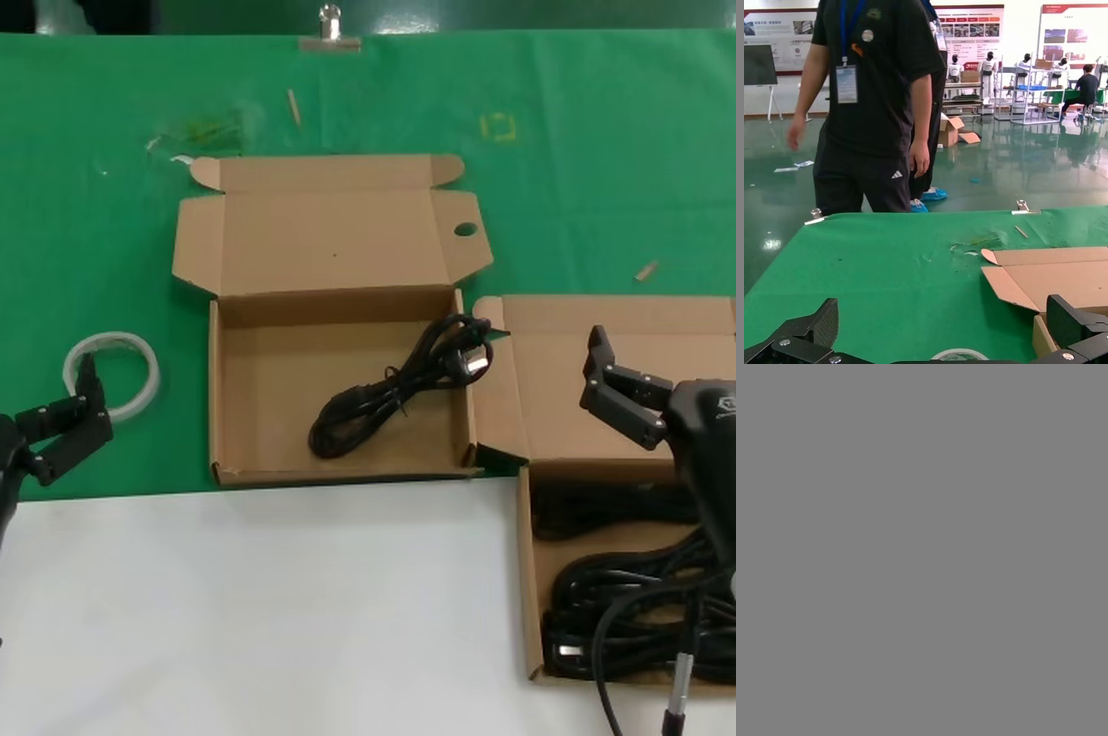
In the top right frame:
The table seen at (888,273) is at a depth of 0.535 meters.
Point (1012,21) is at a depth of 5.319 meters.
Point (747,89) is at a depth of 5.413 meters.
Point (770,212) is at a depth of 2.419 meters.
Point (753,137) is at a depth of 4.647 meters.
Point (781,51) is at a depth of 5.304 meters.
